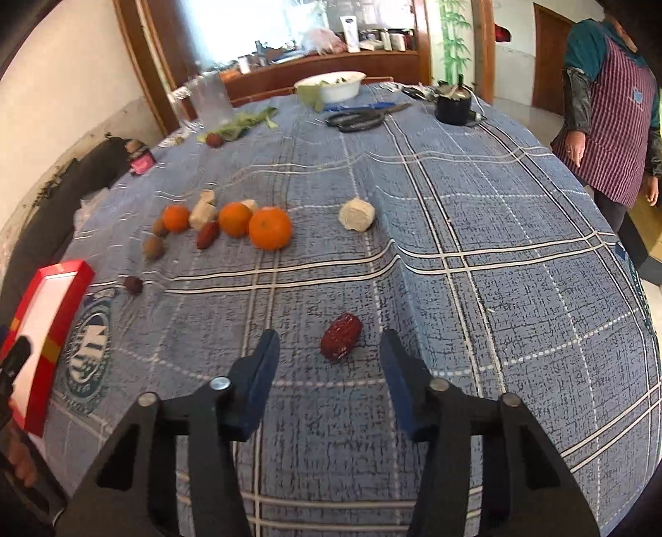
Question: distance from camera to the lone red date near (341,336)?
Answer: 13.3 centimetres

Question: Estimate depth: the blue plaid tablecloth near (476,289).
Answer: 15.1 centimetres

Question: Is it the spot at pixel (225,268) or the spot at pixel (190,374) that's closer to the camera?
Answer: the spot at pixel (190,374)

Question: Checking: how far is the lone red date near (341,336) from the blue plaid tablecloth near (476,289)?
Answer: 9.7 centimetres

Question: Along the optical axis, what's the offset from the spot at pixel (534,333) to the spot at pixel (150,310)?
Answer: 6.6 centimetres

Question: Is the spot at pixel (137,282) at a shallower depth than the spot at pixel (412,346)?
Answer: nope

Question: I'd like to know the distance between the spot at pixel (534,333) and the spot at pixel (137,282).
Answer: 33.4 centimetres

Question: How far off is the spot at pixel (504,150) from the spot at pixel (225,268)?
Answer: 35.8 centimetres

